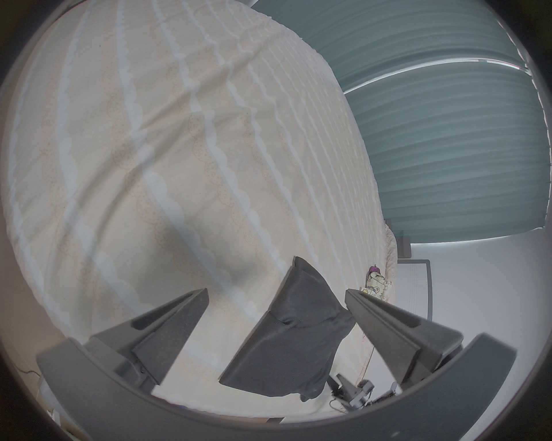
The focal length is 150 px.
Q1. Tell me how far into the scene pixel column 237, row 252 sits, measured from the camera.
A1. 167 millimeters

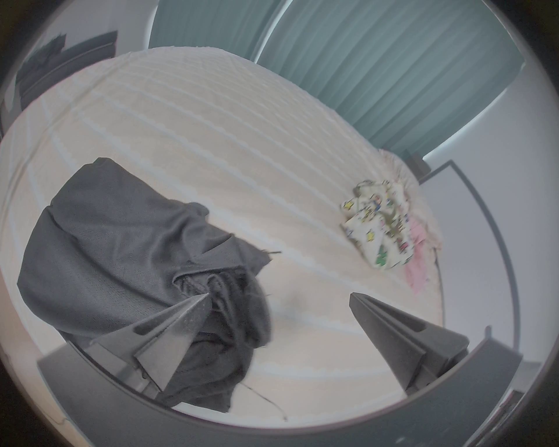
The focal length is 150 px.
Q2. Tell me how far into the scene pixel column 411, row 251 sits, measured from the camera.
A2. 300 millimeters

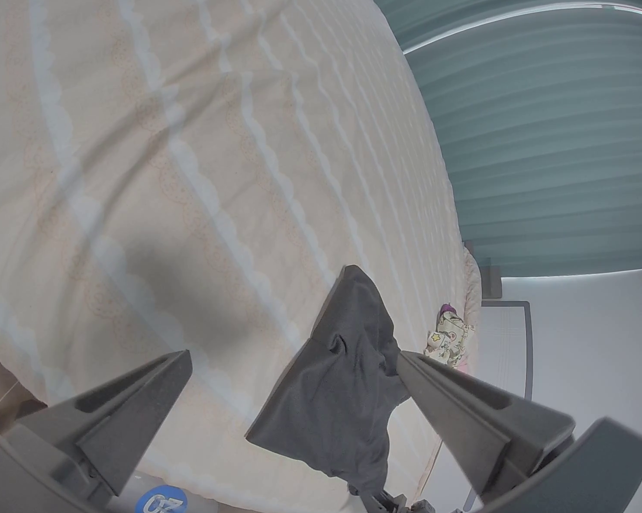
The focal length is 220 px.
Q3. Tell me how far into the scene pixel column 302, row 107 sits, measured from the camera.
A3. 228 millimeters

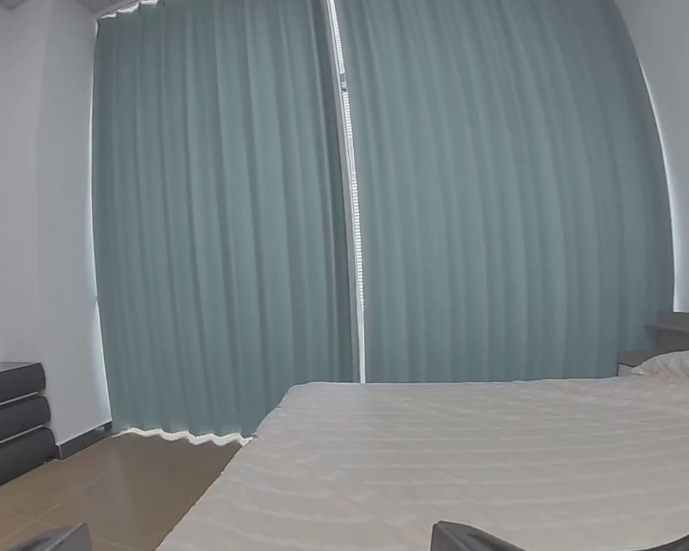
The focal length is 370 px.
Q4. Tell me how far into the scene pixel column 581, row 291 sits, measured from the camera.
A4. 1850 millimeters

